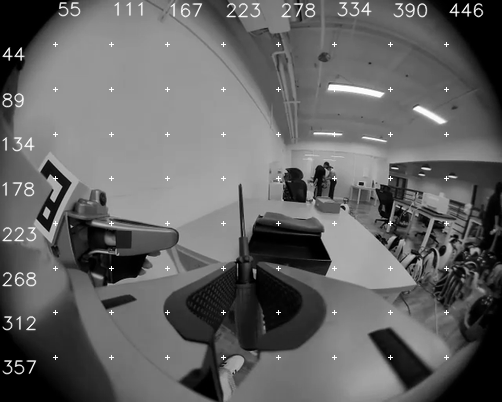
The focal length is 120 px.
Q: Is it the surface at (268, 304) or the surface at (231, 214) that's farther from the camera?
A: the surface at (231, 214)
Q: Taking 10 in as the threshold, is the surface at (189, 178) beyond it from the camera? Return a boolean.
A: true
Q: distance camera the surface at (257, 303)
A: 3.7 in
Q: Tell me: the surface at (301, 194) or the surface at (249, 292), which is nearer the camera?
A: the surface at (249, 292)
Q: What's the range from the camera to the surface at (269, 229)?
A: 16.8 in
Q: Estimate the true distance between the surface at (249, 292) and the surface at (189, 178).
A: 28.6 in
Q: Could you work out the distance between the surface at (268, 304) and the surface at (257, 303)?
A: 0.7 in
